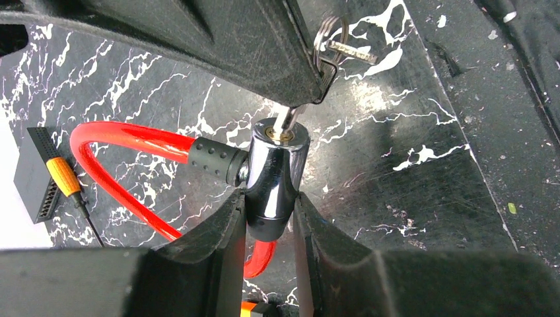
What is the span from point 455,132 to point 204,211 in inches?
9.19

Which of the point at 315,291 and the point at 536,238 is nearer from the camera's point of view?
the point at 315,291

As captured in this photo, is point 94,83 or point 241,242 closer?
point 241,242

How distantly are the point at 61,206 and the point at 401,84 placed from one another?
0.572 meters

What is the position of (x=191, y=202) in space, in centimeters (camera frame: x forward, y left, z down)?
(30.7, 9.0, 4.4)

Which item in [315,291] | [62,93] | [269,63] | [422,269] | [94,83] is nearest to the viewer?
[422,269]

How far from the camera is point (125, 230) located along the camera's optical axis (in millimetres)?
394

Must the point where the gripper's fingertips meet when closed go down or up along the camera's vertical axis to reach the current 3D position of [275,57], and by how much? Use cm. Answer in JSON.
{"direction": "up", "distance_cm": 4.8}

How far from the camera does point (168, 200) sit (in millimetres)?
328

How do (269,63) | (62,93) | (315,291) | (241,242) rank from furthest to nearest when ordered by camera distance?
(62,93) > (241,242) > (269,63) > (315,291)

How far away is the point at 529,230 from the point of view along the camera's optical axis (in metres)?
0.161

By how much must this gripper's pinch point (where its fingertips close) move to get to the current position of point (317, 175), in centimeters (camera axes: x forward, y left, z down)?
(7.1, -3.6, -0.7)

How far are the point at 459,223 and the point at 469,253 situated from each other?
170 mm

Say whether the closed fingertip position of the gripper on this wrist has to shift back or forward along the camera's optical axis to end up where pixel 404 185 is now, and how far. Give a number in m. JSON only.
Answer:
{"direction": "forward", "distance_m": 0.039}

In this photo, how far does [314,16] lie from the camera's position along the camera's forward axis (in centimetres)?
20.0

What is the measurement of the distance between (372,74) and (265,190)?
117 millimetres

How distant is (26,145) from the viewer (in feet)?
1.547

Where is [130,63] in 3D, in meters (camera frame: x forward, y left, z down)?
(0.322, 0.164, -0.111)

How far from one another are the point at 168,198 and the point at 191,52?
0.879ft

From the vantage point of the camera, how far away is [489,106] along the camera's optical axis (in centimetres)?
16.4

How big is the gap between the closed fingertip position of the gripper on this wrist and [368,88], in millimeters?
101

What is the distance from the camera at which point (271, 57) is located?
0.084m

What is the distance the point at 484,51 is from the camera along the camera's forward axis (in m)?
0.161

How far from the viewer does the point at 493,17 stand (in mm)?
156

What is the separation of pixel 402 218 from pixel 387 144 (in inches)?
2.02

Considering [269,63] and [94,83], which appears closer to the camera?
[269,63]

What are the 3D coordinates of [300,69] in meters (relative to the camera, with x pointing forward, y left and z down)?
(0.085, -0.008, -0.027)
